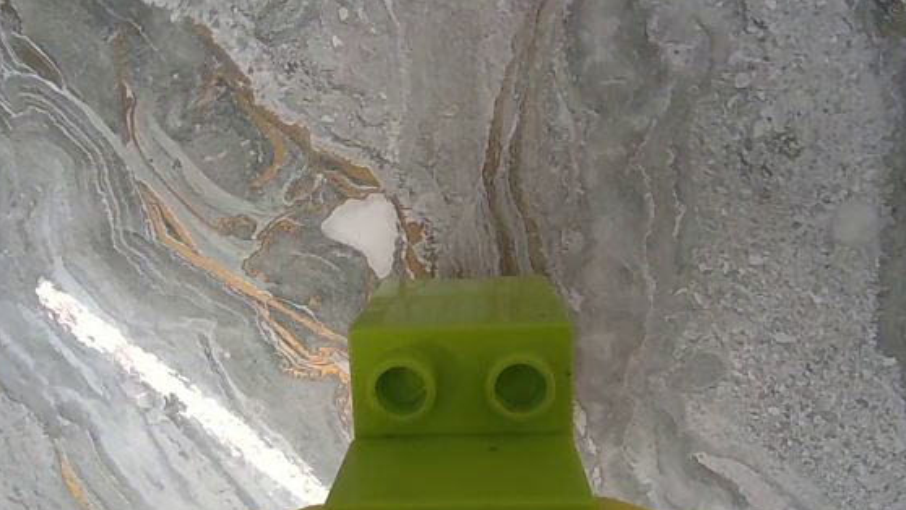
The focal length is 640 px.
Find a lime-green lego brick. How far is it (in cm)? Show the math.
Pixel: (453, 356)
Edges: (351, 358), (572, 354)
Size in pixels = sqrt((572 - 351)^2 + (358 - 354)^2) = 221 px
Real size: about 3.1 cm
Depth = focal length * real size / size in pixels = 640 * 3.1 / 221 = 9.0 cm
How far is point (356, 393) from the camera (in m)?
0.09
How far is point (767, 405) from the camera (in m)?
0.17
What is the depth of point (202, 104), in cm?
16.1
